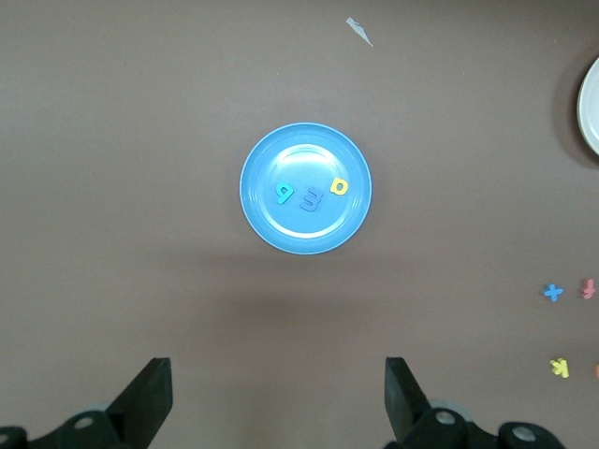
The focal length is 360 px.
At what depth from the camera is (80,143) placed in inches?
21.80

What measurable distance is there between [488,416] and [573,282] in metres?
0.272

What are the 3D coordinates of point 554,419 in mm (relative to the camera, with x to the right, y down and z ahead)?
(440, 333, 628)

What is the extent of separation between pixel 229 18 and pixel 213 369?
55.5cm

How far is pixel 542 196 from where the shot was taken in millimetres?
573

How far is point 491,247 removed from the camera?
0.584 m

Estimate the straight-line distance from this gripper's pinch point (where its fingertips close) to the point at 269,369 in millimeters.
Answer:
480

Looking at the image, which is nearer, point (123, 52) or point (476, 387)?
point (123, 52)

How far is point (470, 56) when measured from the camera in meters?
0.541

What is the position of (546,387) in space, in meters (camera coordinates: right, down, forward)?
(0.420, 0.274, 0.619)

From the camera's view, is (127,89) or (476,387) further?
(476,387)

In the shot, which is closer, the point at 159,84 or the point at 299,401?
the point at 159,84

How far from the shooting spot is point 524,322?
0.602 metres

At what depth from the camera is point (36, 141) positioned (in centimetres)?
55.3

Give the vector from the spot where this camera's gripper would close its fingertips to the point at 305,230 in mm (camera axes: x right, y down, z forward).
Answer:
(15, -59, 405)

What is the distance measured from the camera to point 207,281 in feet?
1.923

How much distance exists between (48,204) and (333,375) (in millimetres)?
538

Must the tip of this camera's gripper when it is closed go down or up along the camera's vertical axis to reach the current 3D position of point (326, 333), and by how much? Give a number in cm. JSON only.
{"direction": "down", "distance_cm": 11.2}

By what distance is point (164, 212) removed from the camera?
0.570 meters

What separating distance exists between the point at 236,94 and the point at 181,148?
4.62 inches

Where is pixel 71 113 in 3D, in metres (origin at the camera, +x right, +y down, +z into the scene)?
(-0.352, -0.175, 0.547)

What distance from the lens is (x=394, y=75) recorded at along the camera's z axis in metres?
0.544

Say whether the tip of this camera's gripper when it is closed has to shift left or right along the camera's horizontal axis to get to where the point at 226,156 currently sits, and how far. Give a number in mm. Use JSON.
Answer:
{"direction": "left", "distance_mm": 106}

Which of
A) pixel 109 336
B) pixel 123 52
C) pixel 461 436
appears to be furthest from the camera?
pixel 109 336

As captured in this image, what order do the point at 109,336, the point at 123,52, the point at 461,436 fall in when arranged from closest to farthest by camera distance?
the point at 461,436, the point at 123,52, the point at 109,336

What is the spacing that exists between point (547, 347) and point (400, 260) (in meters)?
0.300

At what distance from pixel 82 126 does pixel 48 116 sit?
54mm
